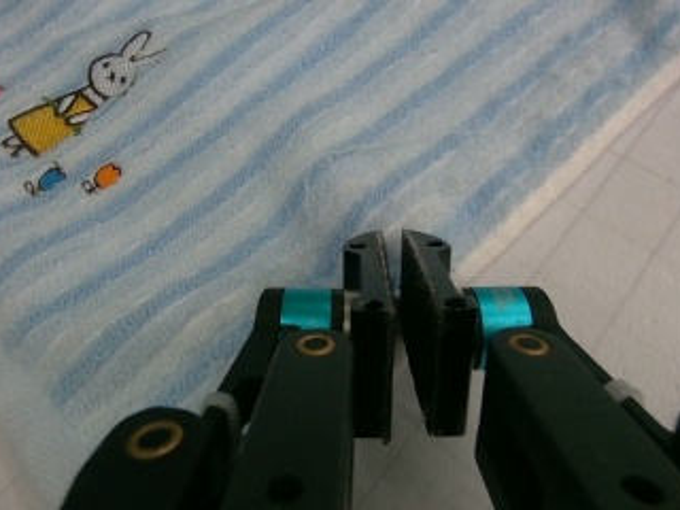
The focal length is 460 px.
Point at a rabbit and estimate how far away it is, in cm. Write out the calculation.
Pixel: (45, 124)
Edges: (9, 150), (148, 53)
Span in the image = sqrt((148 - 9)^2 + (150 - 53)^2) = 169 px
Real span ≈ 5.6 cm
Distance from the camera = focal length * real span / span in the image = 460 * 5.6 / 169 = 15.2 cm
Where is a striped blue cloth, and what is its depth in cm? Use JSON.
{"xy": [154, 147], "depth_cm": 14.1}
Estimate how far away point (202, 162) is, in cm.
13.7
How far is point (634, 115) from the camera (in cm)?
13.7
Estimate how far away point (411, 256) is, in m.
0.092
